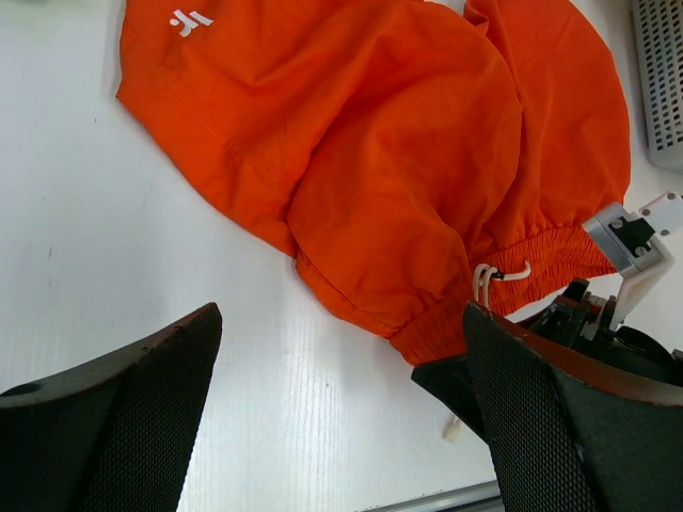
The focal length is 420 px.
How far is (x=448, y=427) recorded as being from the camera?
0.371 metres

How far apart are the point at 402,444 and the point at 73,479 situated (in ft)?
1.050

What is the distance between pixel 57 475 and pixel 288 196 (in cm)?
27.7

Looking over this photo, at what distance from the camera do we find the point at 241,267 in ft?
1.023

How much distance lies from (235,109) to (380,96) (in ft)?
0.390

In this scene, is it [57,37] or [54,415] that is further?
[57,37]

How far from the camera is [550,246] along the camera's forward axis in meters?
0.362

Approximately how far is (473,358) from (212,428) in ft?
0.720

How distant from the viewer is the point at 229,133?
312mm

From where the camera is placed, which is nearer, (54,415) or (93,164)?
(54,415)

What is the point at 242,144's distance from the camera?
1.031ft

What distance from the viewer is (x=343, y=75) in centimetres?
33.6

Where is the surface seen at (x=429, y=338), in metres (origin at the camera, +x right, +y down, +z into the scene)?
(0.070, 0.068, 0.338)

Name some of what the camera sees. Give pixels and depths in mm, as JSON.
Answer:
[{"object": "small white logo", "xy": [190, 19], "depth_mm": 312}, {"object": "white drawstring", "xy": [515, 275], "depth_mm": 346}]

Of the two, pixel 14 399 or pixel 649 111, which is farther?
pixel 649 111

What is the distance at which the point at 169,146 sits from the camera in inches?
11.57

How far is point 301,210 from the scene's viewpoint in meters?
0.328

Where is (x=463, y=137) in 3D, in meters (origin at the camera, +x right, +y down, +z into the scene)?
(0.106, -0.105, 0.366)
